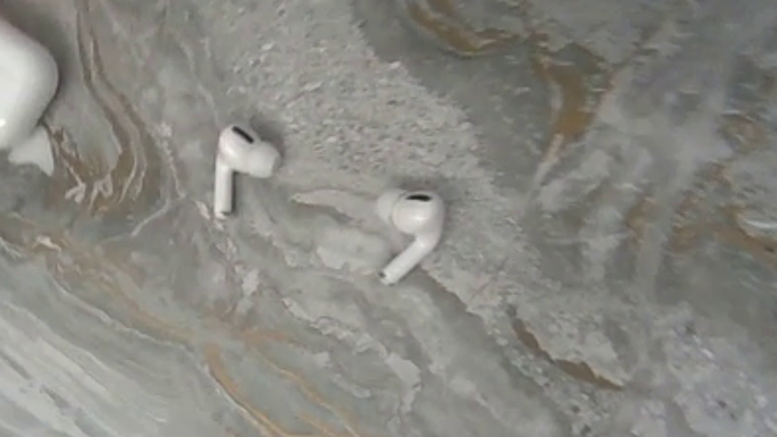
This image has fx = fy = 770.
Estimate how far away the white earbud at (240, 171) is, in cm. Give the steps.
Actual size ≈ 2.0 cm
Opposite edges: (215, 170), (270, 174)
Apparent size = √((270 - 215)² + (174 - 170)²) = 55 px
Distance = focal length × actual size / apparent size = 770 × 2.0 / 55 = 28.0 cm
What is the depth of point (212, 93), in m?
0.28
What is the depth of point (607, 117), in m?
0.24
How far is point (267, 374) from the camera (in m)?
0.27
